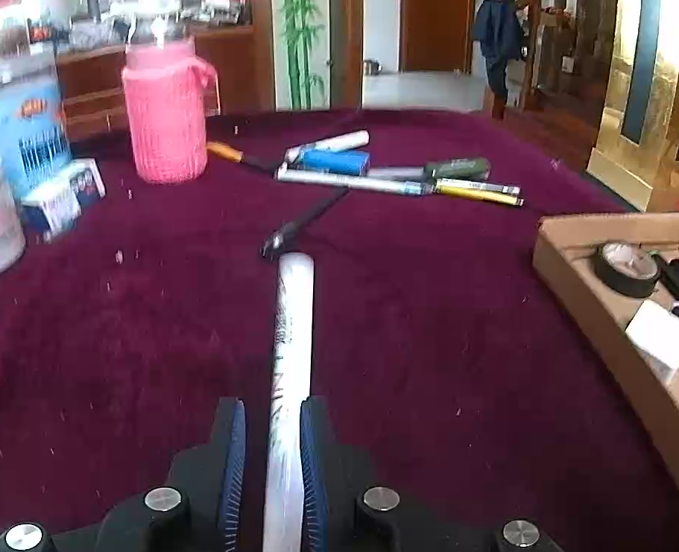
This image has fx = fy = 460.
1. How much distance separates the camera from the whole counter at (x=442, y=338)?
0.279 m
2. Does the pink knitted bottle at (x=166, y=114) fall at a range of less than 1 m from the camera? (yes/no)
yes
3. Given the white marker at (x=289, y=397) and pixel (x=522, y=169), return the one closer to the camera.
the white marker at (x=289, y=397)
